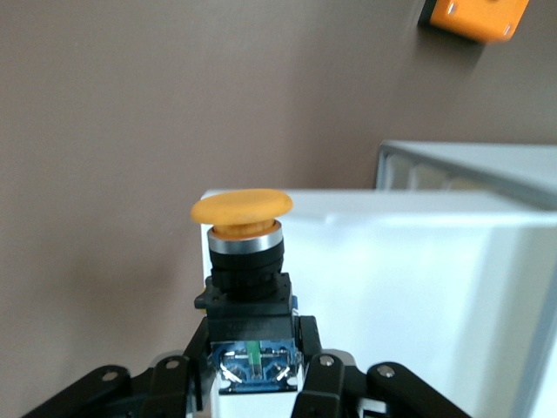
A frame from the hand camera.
Along the viewing direction, how far away is the spot at (330, 79) (mm)? -> Approximately 406 millimeters
The yellow button @ (245, 287) is how far from the camera (mm)? -> Approximately 129 millimeters
Could you check which is nearer to the camera, the spot at (220, 202) or the spot at (245, 50)? -> The spot at (220, 202)
Distance of the spot at (522, 100) from camera < 270 millimeters? Write 1 for yes and 0 for no. -> 0
Depth to the spot at (341, 34), please. (in mm) -> Approximately 389 millimeters
How far is the spot at (471, 402) from me, looking through this camera (mm)? -> Approximately 304 millimeters
